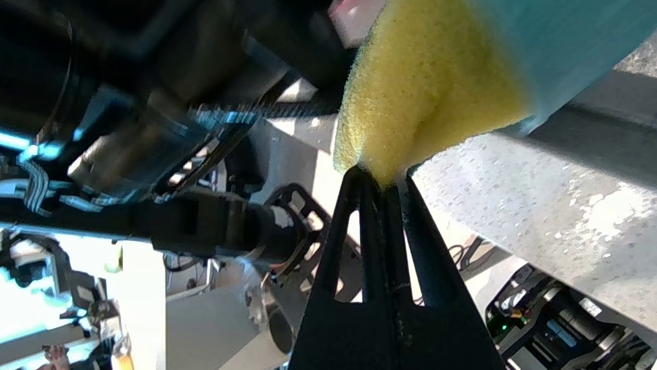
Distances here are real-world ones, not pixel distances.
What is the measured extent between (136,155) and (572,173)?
0.310 m

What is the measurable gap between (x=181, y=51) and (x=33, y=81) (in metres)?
0.055

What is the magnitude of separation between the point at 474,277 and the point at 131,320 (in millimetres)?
1248

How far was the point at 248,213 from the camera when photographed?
54.3cm

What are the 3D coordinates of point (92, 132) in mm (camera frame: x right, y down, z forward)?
(-105, -23, 187)

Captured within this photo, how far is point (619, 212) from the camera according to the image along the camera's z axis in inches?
11.95

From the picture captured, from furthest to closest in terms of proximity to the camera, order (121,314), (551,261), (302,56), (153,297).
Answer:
(121,314) → (153,297) → (551,261) → (302,56)

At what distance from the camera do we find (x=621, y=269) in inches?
12.06

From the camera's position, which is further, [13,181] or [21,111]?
[13,181]

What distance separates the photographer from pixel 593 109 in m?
0.485

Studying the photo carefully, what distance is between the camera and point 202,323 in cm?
195.4

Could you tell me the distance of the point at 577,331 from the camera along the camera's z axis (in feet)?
3.080

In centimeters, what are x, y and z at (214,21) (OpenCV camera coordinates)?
(-4.3, -6.1, 15.9)

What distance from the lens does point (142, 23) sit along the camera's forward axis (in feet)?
0.526

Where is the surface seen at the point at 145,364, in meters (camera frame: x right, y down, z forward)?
(-0.647, 0.636, 1.471)

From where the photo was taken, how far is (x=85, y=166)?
7.85 inches

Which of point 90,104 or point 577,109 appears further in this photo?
point 577,109

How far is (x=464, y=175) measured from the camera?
1.314ft

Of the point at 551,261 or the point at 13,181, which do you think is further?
the point at 551,261

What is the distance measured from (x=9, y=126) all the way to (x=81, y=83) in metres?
0.031

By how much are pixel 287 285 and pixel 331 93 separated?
503mm

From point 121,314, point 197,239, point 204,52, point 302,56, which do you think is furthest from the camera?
point 121,314

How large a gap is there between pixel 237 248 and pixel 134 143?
34.8 cm
